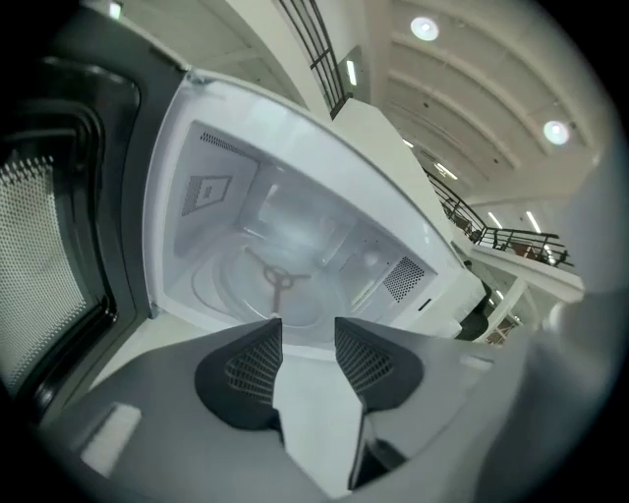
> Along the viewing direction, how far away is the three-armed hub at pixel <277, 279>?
27.8 centimeters
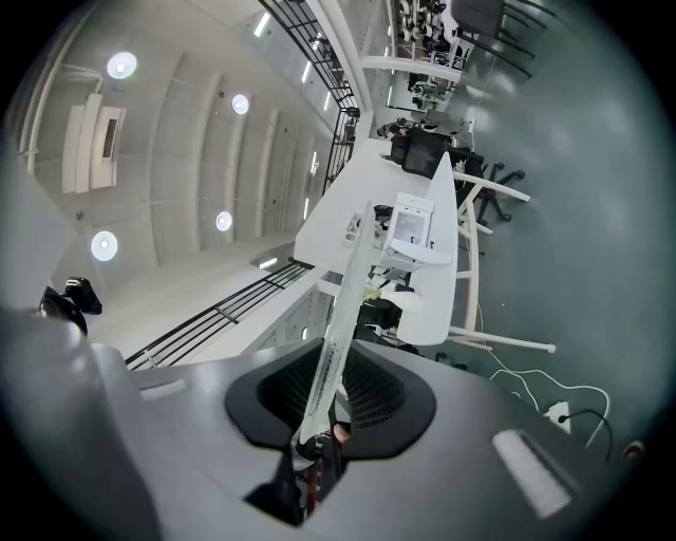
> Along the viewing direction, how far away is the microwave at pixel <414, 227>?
95.0 centimeters
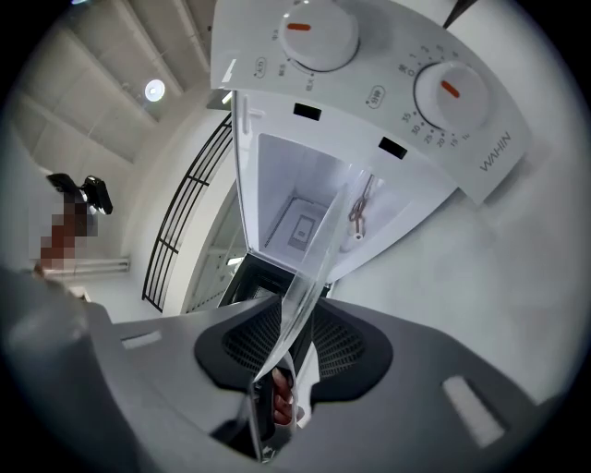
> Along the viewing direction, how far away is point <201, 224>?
230.5 centimeters
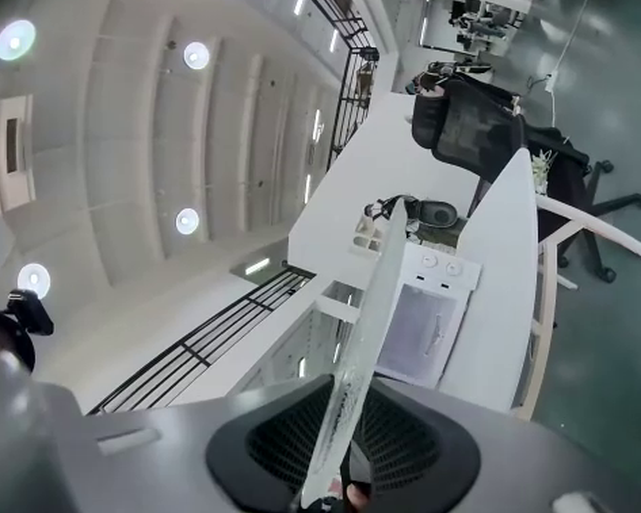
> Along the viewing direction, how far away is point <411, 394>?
7.0 centimeters
